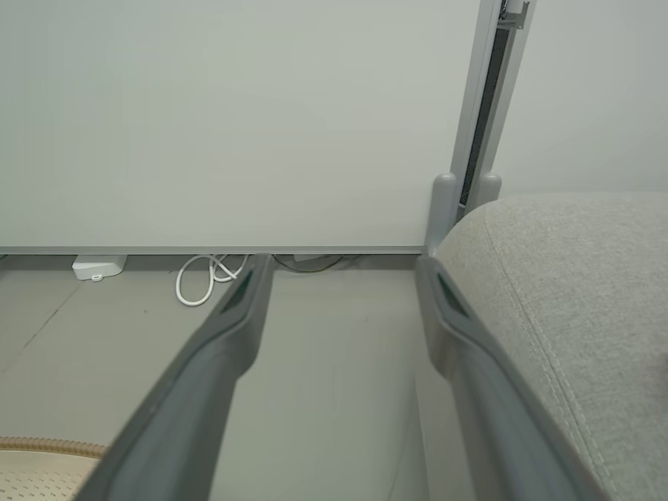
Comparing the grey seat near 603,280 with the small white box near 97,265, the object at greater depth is the small white box.
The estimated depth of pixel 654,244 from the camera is 25.4 cm.
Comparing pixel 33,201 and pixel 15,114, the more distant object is pixel 33,201.
